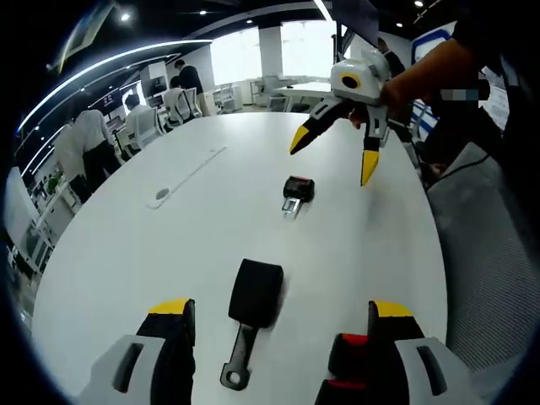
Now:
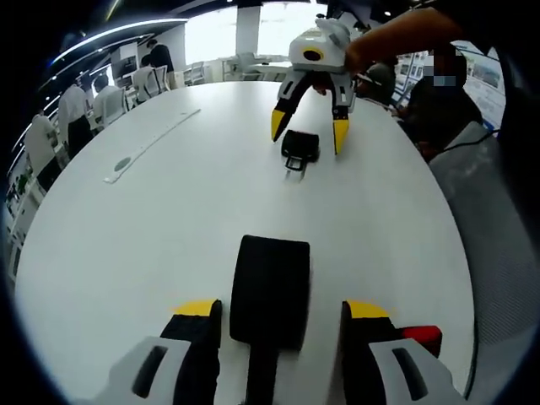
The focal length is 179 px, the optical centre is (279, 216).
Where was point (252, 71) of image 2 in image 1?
[278, 94]
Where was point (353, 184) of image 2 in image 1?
[337, 221]
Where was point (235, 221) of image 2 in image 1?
[244, 248]
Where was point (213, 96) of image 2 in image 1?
[238, 132]
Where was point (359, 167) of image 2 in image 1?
[346, 205]
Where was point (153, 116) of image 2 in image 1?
[185, 148]
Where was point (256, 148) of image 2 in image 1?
[265, 191]
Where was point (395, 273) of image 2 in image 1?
[354, 293]
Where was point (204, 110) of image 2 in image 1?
[229, 149]
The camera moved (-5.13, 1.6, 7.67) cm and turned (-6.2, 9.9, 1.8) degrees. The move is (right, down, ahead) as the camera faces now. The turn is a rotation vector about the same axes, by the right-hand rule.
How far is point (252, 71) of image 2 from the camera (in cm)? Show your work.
Match in image 1: (278, 94)
Lens distortion: too large to triangulate
Estimated depth ≈ 183.8 cm
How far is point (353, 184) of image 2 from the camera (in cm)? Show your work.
Match in image 1: (337, 221)
Lens distortion: too large to triangulate
Estimated depth ≈ 21.3 cm
